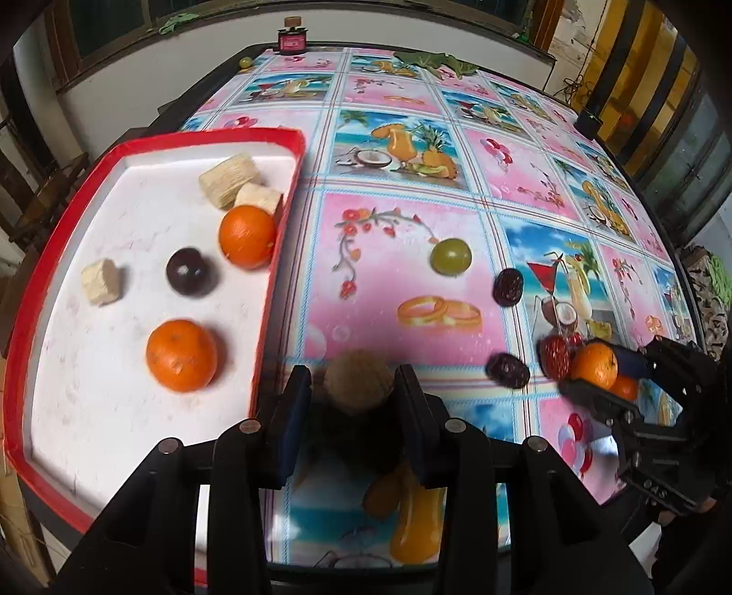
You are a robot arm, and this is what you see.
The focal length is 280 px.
Depth order question: does pixel (218, 441) come after pixel (255, 275) going away from the camera?
A. Yes
B. No
B
please estimate depth for pixel (307, 254)
A. 17.7 cm
B. 9.3 cm
A
So how far away from us is pixel (244, 244) in this picture?
A. 14.1 cm
B. 56.9 cm
C. 28.3 cm
A
Along the viewing direction, how far away is pixel (489, 421)?
A. 13.6 cm
B. 24.2 cm
A
Checking: how far is pixel (224, 93) from my camera right now?
A. 57.9 cm
B. 30.2 cm
B
